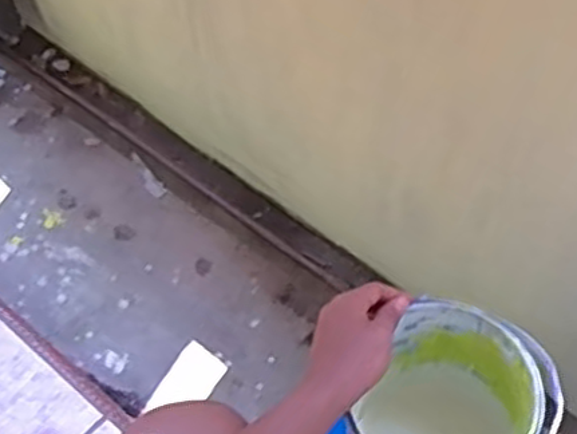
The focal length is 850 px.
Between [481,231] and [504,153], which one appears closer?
[504,153]

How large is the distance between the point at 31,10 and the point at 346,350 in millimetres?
936

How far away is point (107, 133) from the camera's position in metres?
1.38

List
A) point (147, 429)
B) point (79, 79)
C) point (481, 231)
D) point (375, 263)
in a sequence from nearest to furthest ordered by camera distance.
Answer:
point (147, 429)
point (481, 231)
point (375, 263)
point (79, 79)

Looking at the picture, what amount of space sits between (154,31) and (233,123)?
0.17 metres

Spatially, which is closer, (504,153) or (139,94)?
(504,153)

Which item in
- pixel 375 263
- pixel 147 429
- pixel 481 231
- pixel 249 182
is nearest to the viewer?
pixel 147 429

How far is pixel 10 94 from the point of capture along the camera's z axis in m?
1.42

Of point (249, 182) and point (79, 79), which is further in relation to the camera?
point (79, 79)

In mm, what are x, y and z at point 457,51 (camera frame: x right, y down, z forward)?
(154, -151, 784)

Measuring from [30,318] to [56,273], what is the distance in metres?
0.08

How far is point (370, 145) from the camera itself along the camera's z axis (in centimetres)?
98.0

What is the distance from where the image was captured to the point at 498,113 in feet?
2.67

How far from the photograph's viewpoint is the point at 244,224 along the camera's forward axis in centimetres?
127.9

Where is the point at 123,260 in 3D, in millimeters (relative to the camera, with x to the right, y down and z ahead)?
(-241, 64, 1251)

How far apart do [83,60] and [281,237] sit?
476mm

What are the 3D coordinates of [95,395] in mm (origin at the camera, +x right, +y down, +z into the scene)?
(-249, 231, 1091)

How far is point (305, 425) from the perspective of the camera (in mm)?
656

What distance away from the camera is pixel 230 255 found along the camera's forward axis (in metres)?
1.25

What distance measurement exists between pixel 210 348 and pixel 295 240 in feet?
0.69

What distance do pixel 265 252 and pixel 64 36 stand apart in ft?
1.67

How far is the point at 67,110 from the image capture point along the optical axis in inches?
55.29

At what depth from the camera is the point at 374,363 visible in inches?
28.61
